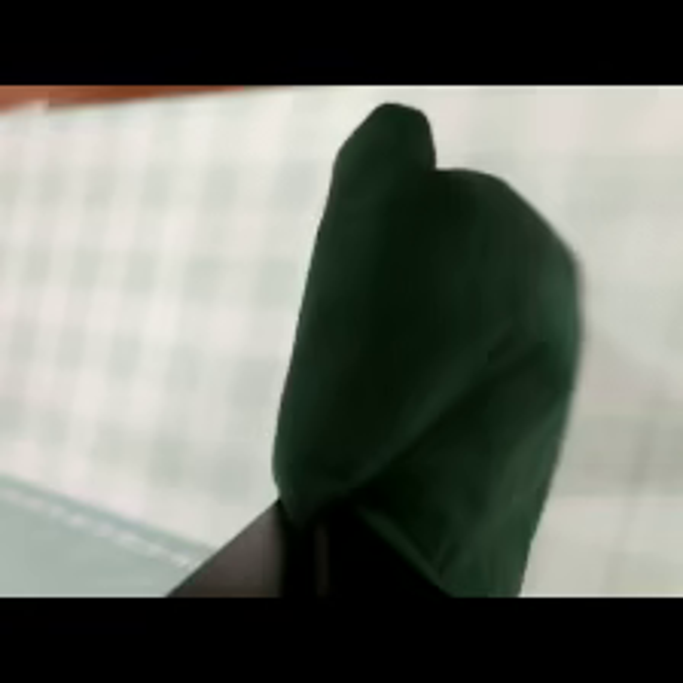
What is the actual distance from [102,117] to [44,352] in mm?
238

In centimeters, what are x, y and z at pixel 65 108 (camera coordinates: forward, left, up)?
(70.7, 23.3, 27.4)

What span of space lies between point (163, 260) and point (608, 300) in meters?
0.373

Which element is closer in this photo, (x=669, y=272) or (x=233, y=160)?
(x=669, y=272)

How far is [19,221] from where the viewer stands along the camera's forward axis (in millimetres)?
743

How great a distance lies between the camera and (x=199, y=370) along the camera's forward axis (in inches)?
23.46

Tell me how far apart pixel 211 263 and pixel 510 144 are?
0.258 metres

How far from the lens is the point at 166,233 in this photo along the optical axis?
625mm

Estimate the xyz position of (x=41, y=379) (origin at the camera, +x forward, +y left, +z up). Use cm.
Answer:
(71.1, 26.0, 0.0)

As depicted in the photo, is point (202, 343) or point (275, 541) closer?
point (275, 541)

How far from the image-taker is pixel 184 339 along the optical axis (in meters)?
0.607

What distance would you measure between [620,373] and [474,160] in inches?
6.69

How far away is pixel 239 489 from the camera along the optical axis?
0.566 metres

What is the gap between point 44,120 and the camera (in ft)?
2.377

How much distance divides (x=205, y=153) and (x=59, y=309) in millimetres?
226

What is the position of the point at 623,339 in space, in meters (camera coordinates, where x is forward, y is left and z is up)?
(0.417, -0.195, 0.024)

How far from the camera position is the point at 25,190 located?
0.739m

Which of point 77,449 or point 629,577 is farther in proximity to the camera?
point 77,449

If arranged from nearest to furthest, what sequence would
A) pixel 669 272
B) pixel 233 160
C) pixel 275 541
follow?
pixel 275 541 < pixel 669 272 < pixel 233 160

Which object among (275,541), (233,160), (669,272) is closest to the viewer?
(275,541)

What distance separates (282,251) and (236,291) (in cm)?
5.3

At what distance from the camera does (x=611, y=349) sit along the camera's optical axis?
1.380 ft

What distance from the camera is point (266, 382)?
0.557 m
